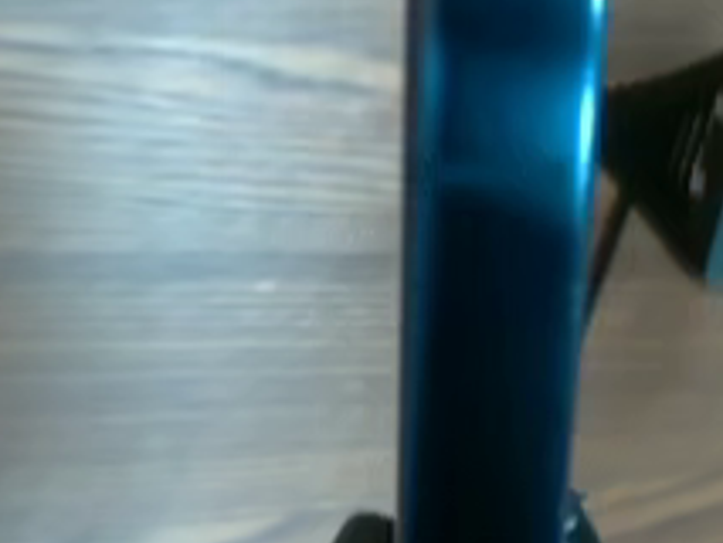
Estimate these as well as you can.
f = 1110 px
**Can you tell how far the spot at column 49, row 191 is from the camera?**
360 mm.

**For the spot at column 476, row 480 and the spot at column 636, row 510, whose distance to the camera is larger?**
The spot at column 636, row 510.

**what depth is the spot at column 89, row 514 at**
370 mm.

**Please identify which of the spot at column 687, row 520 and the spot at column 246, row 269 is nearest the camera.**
The spot at column 246, row 269.

